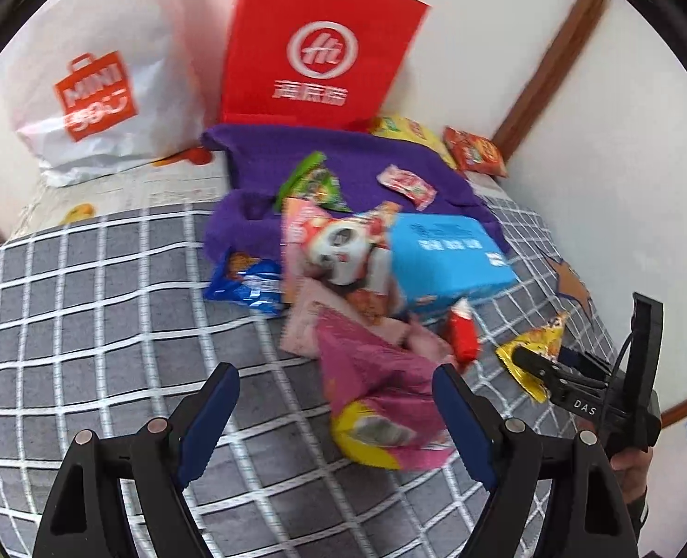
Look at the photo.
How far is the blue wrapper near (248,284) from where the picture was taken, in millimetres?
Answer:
201 millimetres or so.
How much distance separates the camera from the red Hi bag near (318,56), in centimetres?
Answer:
27.7 centimetres from the camera.
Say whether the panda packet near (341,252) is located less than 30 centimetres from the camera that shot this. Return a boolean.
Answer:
true
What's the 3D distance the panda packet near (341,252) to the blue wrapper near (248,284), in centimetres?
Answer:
Just about 7.5 centimetres.
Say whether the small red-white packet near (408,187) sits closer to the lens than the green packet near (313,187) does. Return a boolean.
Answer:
false
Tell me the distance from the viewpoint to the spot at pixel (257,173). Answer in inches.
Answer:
Estimated at 11.1 inches.
